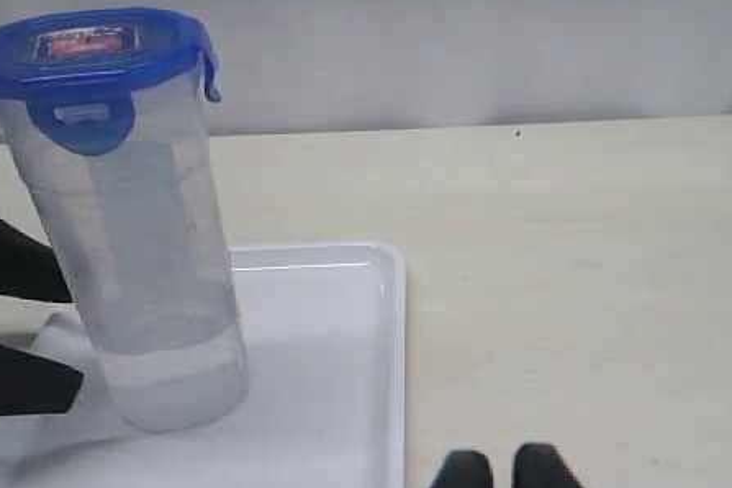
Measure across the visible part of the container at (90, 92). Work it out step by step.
Physical span ≈ 18.3 cm
Opposite edges: (58, 15), (247, 388)
Span in pixels = √((247 − 58)² + (388 − 15)²) = 418 px
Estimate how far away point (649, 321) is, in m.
0.46
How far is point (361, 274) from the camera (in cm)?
50.3
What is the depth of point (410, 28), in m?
0.65
